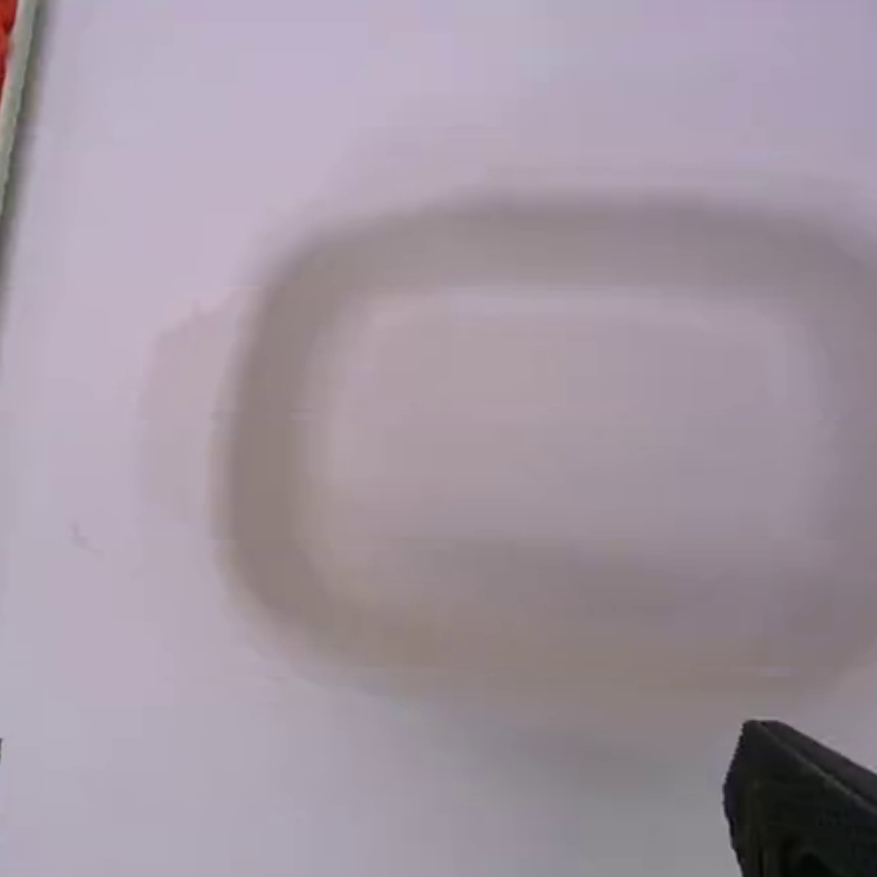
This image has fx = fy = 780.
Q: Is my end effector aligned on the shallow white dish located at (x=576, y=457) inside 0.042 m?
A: no
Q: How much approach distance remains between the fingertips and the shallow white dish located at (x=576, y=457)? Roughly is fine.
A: approx. 15 cm
